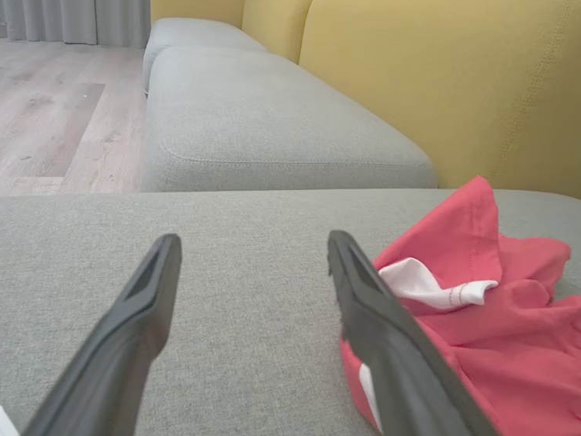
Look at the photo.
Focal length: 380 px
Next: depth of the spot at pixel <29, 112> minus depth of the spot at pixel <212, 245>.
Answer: About 122.8 centimetres.
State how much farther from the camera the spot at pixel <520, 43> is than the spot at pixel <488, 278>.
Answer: It's 42.1 centimetres farther away.
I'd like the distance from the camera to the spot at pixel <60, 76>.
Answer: It's roughly 215.5 centimetres from the lens.
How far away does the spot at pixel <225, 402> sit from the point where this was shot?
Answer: The depth is 21.5 centimetres.
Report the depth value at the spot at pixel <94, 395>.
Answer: Somewhere near 5.9 centimetres.
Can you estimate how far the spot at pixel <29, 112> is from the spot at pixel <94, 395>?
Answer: Just about 195.0 centimetres.
